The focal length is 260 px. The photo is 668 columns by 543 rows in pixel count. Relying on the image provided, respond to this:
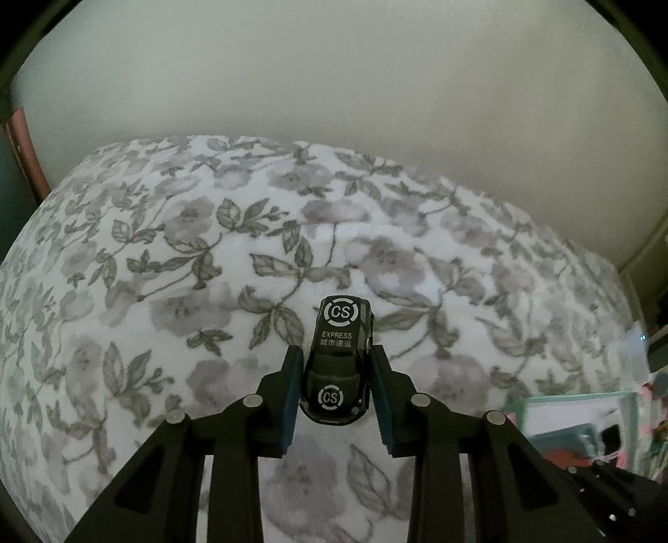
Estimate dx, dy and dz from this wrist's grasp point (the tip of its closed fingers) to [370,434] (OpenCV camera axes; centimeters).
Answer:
(2.6, 6.3, 1.9)

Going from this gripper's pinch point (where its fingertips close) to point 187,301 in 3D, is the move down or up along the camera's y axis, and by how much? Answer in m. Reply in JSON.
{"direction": "up", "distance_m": 0.023}

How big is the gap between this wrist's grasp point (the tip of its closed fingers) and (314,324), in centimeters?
6.0

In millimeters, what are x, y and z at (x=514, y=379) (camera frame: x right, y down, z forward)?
(159, 81, 173)

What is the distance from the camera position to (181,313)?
0.178 m

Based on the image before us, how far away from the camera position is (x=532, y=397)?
136 millimetres

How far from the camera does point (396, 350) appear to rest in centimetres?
18.3

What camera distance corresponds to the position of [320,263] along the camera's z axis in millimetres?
217

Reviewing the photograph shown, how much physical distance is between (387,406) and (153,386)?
16.8 centimetres

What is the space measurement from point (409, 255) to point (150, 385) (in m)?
0.242

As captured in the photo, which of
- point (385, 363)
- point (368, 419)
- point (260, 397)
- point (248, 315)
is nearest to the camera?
point (260, 397)

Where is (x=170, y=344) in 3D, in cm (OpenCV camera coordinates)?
(-12.5, 4.4, 16.5)

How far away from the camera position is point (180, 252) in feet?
0.697

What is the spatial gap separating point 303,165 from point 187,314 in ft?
0.744

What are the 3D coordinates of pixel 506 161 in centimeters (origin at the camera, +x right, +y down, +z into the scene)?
(26.9, -19.5, 29.5)

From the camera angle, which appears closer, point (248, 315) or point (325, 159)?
point (248, 315)

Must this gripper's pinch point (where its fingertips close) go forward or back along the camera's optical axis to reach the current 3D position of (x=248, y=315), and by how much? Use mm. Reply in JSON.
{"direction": "forward", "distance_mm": 55}

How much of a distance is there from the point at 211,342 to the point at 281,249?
0.327 feet

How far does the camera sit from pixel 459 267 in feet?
0.707

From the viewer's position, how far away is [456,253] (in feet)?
0.790

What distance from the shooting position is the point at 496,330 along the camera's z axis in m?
0.197

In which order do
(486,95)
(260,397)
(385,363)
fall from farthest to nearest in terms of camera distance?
(486,95), (385,363), (260,397)

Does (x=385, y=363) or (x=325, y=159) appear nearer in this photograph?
(x=385, y=363)

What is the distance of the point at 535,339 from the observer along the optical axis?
0.195m

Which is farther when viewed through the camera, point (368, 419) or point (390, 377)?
point (368, 419)

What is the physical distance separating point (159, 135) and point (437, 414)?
1.949ft

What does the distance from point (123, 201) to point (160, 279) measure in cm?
17.9
